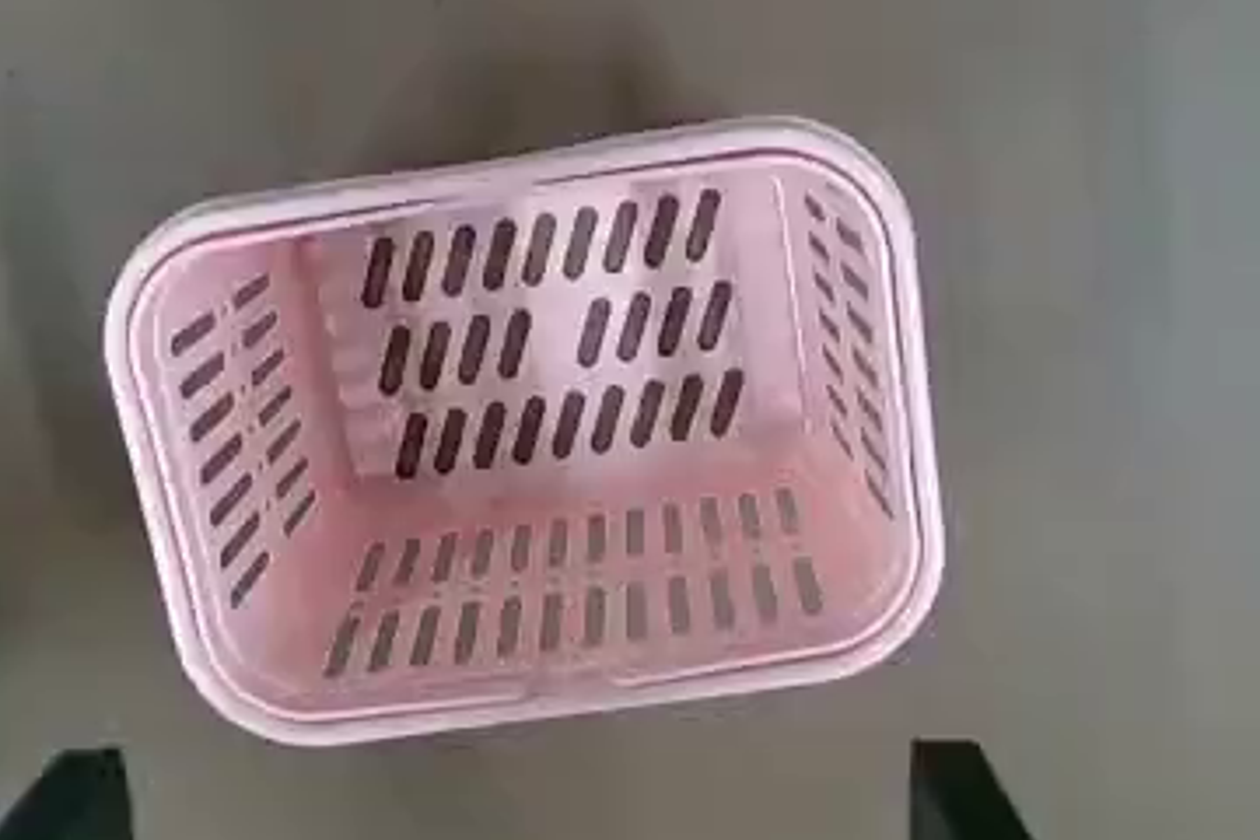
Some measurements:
[request] is the pink basket thinner than 0.2 m across
[reply] no
